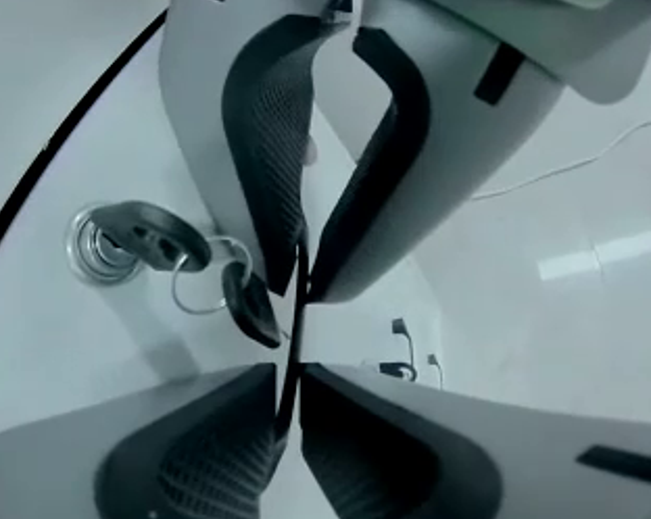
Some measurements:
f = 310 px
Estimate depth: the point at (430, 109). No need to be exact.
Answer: 9 centimeters.
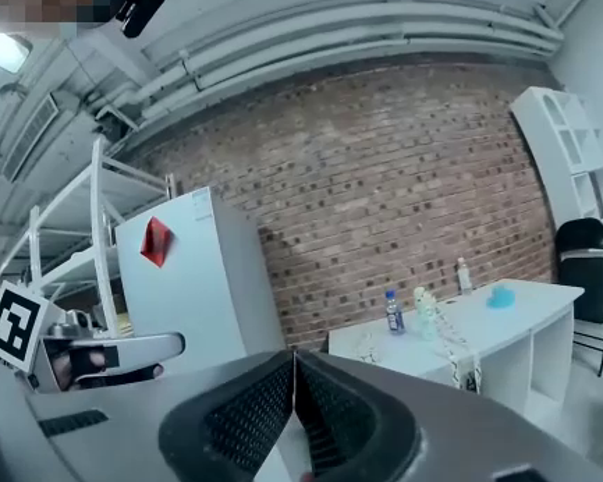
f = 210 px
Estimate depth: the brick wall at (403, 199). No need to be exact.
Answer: 119 centimeters.
